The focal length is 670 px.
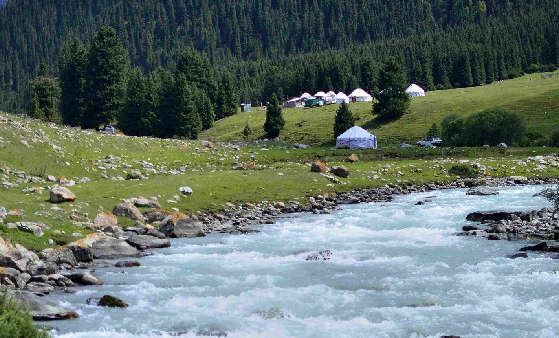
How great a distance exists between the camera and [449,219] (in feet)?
138

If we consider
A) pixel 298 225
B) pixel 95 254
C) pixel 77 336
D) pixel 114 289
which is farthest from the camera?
pixel 298 225

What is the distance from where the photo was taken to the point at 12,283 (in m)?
21.3

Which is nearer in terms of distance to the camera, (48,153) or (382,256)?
(382,256)

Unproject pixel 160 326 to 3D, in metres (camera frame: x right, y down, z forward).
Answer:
(-3.33, 4.42, 18.51)

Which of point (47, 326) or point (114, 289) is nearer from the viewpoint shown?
point (47, 326)

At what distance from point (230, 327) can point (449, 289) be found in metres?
8.78

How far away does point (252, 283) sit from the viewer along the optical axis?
24072 millimetres

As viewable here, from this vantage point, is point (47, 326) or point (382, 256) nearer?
point (47, 326)

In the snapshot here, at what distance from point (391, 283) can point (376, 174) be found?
132 ft

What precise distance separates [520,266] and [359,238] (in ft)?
30.3

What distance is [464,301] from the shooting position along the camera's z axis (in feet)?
72.3

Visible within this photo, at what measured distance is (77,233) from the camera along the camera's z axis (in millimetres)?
30095

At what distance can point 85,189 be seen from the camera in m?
39.2

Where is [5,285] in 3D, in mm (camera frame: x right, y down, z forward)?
(-8898, 3817, 20970)

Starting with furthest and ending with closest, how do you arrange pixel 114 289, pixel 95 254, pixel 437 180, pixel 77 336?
pixel 437 180 → pixel 95 254 → pixel 114 289 → pixel 77 336

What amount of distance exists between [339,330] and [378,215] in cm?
2568

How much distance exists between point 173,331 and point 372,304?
22.1 feet

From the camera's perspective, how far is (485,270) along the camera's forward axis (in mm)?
26940

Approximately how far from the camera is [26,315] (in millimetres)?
11361

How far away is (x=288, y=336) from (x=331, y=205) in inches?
1264

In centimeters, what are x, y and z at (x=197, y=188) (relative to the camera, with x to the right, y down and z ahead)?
(-565, 133, 4549)

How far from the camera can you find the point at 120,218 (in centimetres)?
3505
